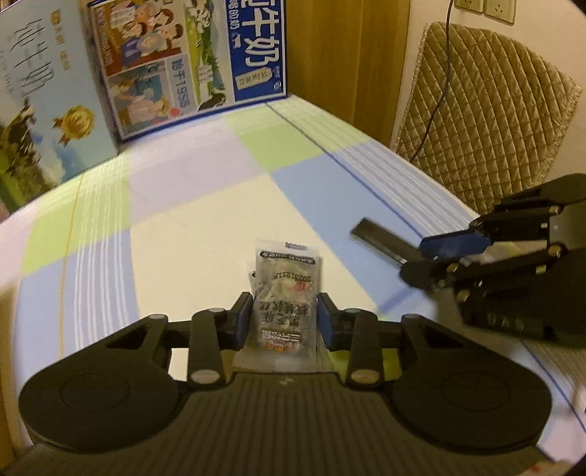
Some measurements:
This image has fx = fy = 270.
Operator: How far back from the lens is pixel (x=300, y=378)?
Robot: 6.1cm or so.
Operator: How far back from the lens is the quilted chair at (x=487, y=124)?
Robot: 47.4cm or so.
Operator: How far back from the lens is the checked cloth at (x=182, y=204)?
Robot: 24.4cm or so.
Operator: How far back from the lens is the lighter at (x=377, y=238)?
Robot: 20.3cm or so.
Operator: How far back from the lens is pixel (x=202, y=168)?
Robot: 28.4cm or so.
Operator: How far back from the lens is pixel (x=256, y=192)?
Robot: 25.4cm or so.
